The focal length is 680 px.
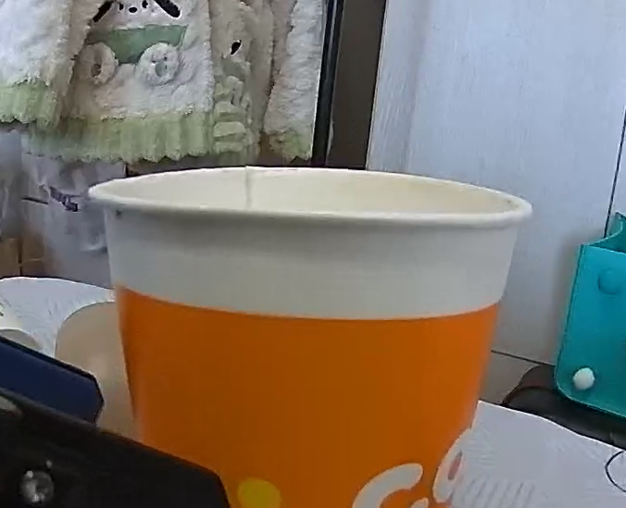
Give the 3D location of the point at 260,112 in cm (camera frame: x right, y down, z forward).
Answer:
(-7.3, -20.1, 95.9)

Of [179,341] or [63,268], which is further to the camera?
[63,268]

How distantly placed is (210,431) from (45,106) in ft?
2.06

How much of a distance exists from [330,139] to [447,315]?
2.902 ft

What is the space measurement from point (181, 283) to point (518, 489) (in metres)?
0.23

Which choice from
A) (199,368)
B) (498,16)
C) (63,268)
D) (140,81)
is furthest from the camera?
(63,268)

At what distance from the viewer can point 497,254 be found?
0.11 metres

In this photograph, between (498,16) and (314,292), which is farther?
(498,16)

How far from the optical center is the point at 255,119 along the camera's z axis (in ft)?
3.10

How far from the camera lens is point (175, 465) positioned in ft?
0.32

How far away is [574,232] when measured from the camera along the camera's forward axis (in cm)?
89.0

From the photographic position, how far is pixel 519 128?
0.90m

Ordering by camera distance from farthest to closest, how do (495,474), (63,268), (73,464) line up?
(63,268), (495,474), (73,464)

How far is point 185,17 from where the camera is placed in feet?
2.43

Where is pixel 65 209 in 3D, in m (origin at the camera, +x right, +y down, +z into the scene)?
(-0.489, -0.101, 1.313)

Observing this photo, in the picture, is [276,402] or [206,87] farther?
[206,87]

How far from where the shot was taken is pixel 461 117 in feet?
3.04

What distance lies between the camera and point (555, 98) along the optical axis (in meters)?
0.87

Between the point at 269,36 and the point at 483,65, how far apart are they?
0.30 meters

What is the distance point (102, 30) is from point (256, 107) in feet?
0.92

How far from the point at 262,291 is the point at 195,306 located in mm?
11

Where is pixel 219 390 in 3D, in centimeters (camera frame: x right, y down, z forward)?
(-1.4, 2.1, 10.4)

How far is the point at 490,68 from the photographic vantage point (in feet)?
2.95
